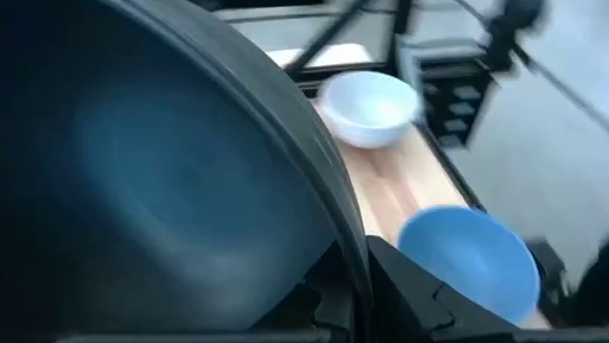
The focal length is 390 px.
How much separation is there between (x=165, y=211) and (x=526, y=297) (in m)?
0.376

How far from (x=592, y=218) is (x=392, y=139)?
1.511m

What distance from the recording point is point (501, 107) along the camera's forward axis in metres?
2.128

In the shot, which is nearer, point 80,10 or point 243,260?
point 80,10

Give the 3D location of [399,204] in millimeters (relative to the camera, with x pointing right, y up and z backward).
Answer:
(136, -48, -541)

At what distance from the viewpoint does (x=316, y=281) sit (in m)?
0.074

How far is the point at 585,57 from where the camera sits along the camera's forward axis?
99.39 inches

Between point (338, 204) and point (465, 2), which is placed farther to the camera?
point (465, 2)

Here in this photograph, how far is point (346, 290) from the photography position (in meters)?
0.070

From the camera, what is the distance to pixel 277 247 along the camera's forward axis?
13.3 cm

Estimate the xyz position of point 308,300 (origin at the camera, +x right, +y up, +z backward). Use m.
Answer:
(0.001, -0.023, -0.066)

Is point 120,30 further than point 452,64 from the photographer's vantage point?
No

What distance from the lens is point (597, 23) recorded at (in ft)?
9.490

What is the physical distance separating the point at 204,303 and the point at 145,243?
3.2cm

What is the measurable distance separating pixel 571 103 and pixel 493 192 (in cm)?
98.8

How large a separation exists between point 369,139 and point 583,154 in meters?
1.839

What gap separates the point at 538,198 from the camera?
1.658 metres

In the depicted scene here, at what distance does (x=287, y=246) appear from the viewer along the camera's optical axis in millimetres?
130

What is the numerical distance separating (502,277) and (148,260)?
398 millimetres

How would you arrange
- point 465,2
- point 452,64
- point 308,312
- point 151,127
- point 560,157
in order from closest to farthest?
point 308,312 < point 151,127 < point 452,64 < point 560,157 < point 465,2

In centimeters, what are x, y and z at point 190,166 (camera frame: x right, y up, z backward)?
(-3.9, 0.2, -13.5)

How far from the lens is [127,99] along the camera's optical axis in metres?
0.125

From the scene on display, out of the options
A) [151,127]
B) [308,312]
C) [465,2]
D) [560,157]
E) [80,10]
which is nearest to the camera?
[308,312]
